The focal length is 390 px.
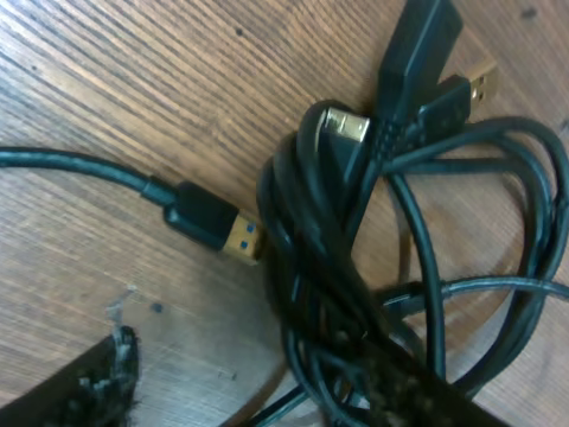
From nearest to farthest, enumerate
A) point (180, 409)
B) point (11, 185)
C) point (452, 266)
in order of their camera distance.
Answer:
point (11, 185) < point (180, 409) < point (452, 266)

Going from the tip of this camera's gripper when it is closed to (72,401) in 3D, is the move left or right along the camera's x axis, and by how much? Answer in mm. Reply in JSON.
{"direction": "left", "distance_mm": 27}

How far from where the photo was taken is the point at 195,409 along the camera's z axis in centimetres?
14.1

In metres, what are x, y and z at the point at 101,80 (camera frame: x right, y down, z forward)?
(-0.050, -0.037, 0.102)

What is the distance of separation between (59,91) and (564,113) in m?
0.196

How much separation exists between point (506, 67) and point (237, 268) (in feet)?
0.425

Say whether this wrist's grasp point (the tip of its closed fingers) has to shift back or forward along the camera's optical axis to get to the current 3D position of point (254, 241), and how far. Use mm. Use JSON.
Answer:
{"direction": "forward", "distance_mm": 28}

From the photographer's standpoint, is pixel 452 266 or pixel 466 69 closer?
pixel 466 69

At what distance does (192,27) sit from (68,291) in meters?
0.087

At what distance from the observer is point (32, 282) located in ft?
0.354

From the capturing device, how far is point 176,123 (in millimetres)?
112

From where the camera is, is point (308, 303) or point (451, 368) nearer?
point (308, 303)

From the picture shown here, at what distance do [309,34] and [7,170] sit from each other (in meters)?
0.097

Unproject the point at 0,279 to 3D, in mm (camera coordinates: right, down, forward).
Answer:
(-82, 19, 104)

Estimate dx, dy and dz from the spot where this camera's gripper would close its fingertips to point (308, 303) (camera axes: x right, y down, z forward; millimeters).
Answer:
(15, -7, 24)

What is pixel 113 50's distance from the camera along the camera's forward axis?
3.98 inches

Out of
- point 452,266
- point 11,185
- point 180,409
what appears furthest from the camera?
point 452,266

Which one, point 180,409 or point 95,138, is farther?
point 180,409

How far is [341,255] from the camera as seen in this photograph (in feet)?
0.333

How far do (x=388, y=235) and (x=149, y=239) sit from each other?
0.296 ft

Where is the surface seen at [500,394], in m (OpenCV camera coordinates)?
(0.115, 0.097, 0.212)

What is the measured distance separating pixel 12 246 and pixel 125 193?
3.4 centimetres

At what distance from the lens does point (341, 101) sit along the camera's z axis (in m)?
0.132

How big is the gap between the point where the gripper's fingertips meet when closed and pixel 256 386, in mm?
64

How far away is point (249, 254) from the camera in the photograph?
123 millimetres

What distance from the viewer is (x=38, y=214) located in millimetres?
104

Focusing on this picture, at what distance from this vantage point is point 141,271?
120mm
